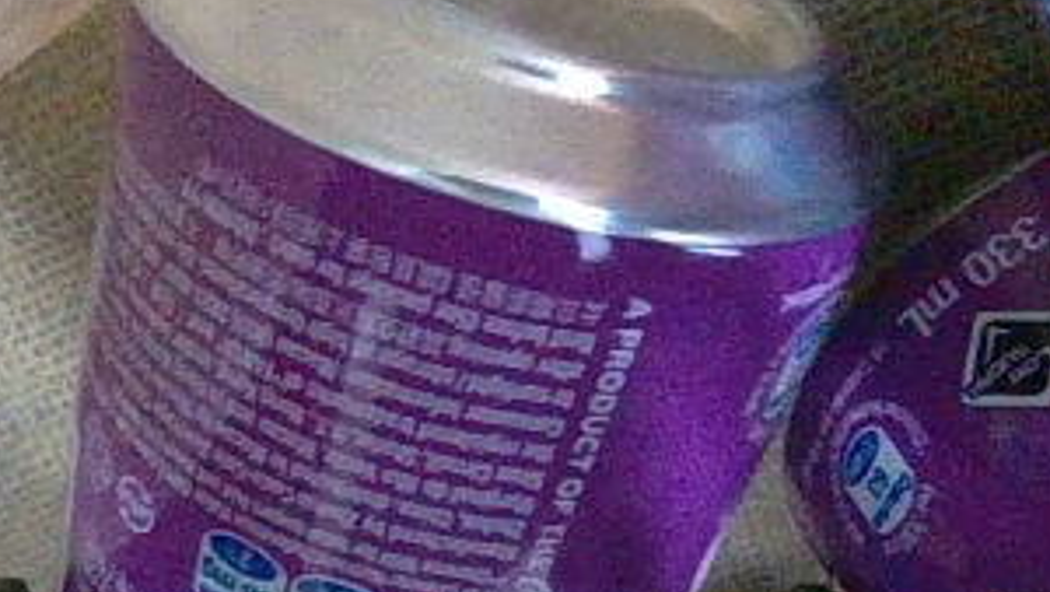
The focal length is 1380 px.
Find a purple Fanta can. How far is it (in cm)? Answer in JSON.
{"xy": [484, 218], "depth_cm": 8.8}
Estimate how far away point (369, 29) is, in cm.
9.0
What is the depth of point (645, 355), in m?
0.095
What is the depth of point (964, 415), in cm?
10.4
